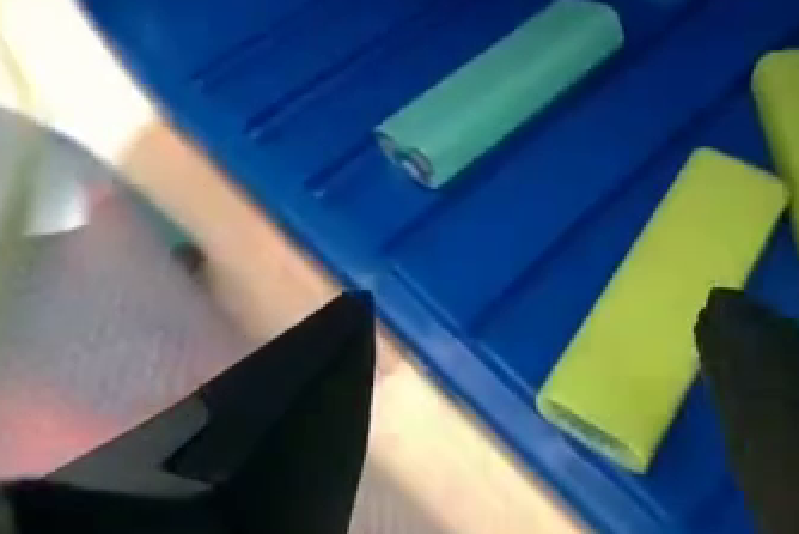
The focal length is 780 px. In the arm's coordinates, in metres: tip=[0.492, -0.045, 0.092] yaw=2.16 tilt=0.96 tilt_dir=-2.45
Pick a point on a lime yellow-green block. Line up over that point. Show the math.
Lime yellow-green block: pixel (623, 374)
Going straight down, the gripper lands at: (572, 474)
Gap right in the image ≈ 0.013 m
Gap up in the image ≈ 0.019 m
Image right, in the arm's axes = (cos(yaw), sin(yaw)) = (cos(2.16), sin(2.16)) = (-0.556, 0.831)
Image up, in the arm's axes = (-sin(yaw), cos(yaw)) = (-0.831, -0.556)
Move = gap right × image right + gap up × image up = 0.013 × (-0.556, 0.831) + 0.019 × (-0.831, -0.556) = (-0.023, 0.000) m
New position = tip + move = (0.492, -0.045) + (-0.023, 0.000) = (0.469, -0.045) m
Distance to move = √((-0.023)² + 0.000²) = 0.023 m
Lined up before moving (within 0.02 m)? 0.023 ≥ 0.02, so no
